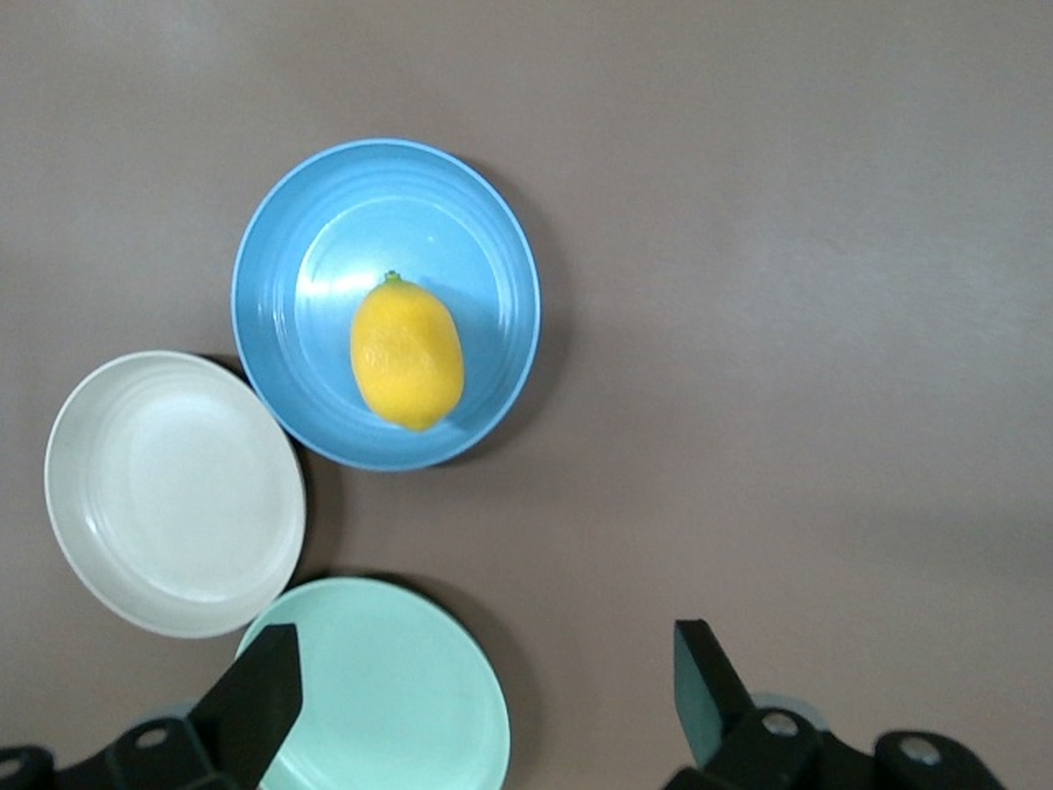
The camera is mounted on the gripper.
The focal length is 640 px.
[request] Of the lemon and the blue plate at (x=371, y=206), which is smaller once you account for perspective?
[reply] the lemon
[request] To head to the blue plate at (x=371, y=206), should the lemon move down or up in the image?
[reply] up
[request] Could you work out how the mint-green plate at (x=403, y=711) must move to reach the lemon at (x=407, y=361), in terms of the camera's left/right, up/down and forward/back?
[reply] 20mm to the right, 235mm up, 90mm back
